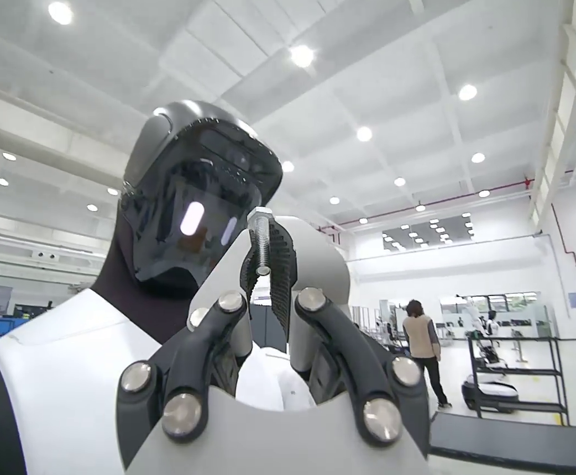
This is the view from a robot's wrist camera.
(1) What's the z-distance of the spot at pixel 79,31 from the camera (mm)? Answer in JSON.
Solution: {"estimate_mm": 2843}
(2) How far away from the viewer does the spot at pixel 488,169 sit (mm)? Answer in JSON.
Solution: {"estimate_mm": 5490}
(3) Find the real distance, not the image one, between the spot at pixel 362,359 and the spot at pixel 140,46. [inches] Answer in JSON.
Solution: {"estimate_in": 167.8}
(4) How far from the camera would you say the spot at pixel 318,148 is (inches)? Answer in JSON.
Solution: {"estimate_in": 190.6}
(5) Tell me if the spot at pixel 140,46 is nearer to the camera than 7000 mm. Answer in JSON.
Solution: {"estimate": true}
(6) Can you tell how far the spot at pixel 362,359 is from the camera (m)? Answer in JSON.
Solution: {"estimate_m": 0.070}
